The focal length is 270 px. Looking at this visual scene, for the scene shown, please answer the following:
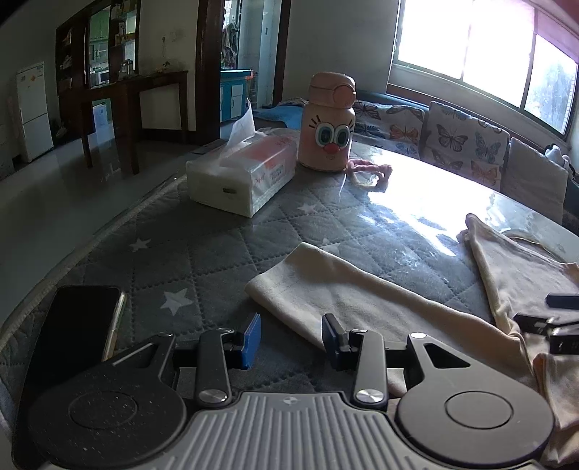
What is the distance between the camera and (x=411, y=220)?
0.315 metres

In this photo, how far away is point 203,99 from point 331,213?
246.2cm

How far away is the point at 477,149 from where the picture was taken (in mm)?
1329

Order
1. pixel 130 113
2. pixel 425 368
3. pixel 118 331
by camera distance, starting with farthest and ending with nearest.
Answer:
pixel 130 113, pixel 118 331, pixel 425 368

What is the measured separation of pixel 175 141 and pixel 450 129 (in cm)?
246.6

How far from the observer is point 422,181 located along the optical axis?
16.69 inches

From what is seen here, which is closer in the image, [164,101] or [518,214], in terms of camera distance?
[518,214]

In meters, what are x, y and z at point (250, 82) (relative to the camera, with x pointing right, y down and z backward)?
(-0.567, -2.345, -3.117)

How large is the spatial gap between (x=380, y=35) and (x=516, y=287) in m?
1.941

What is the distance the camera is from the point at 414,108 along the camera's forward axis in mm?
1418

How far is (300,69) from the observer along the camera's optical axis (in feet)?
5.485

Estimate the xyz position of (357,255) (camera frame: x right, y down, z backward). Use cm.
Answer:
(6.2, 0.1, -25.2)

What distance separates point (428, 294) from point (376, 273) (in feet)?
0.173

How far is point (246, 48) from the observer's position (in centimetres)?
315.5

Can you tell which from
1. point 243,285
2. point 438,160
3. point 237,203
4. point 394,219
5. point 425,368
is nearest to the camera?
point 425,368

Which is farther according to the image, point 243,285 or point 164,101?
point 164,101

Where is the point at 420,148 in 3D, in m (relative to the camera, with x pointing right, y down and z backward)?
(0.830, -0.681, -1.496)

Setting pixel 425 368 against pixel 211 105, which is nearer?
pixel 425 368

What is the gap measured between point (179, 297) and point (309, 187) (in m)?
0.226

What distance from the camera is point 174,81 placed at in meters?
1.903

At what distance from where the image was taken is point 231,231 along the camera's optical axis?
0.858 feet

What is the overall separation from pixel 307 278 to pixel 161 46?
112.74 inches

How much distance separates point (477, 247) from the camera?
26.9 cm
